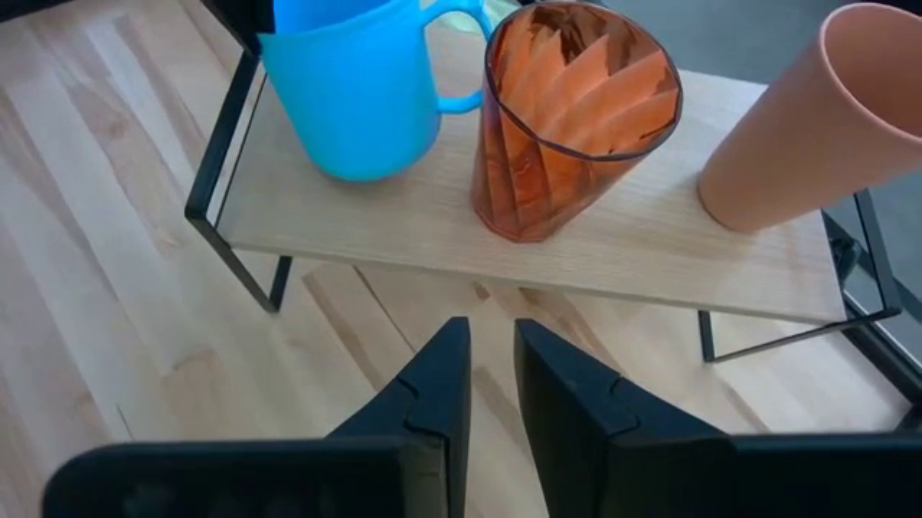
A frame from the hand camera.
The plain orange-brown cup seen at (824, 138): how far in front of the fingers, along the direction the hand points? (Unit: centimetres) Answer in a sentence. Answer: For the fingertips to be even with the plain orange-brown cup seen at (824, 138), the arm must advance 13.5 cm.
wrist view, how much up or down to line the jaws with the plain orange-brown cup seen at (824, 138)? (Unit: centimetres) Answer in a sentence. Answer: To line the gripper up with the plain orange-brown cup seen at (824, 138) in its own frame, it must move 3.1 cm up.
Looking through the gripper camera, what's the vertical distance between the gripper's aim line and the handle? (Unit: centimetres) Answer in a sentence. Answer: Looking through the wrist camera, the vertical separation between the gripper's forward line and the handle is 4.4 cm up.
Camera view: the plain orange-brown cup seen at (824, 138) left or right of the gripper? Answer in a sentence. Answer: The plain orange-brown cup seen at (824, 138) is positioned to the gripper's right.
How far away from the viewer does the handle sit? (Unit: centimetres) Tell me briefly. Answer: Measured from the camera, the handle is 27.1 cm away.
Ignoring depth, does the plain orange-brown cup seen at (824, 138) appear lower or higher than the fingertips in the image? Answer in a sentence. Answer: In the image, the plain orange-brown cup seen at (824, 138) appears higher than the fingertips.
